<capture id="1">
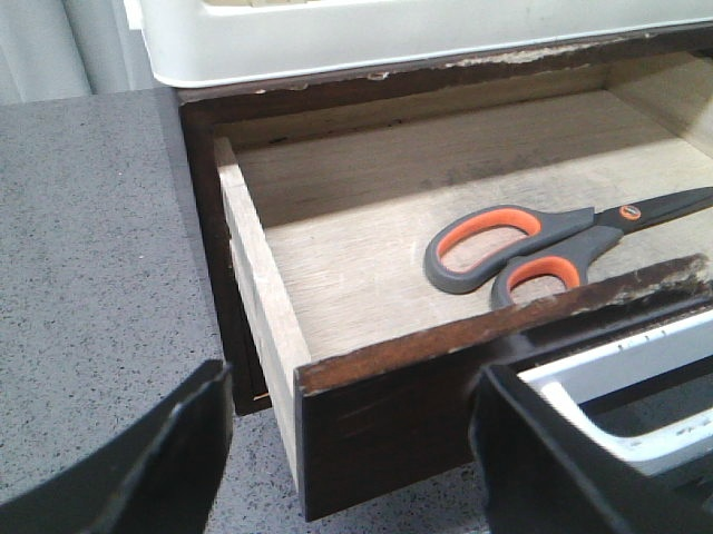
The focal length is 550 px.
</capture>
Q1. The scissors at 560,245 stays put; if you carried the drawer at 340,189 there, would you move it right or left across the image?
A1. Right

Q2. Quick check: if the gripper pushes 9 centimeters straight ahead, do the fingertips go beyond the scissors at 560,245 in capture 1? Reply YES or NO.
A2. NO

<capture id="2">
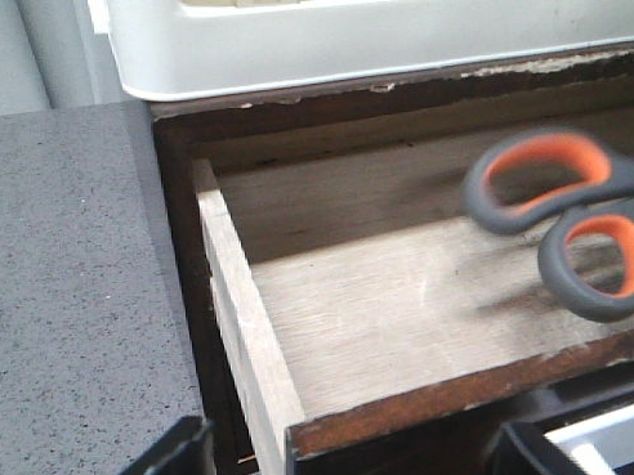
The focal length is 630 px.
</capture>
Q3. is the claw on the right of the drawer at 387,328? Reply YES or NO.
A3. NO

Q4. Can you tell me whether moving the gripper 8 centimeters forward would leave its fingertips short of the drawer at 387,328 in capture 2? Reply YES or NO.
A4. YES

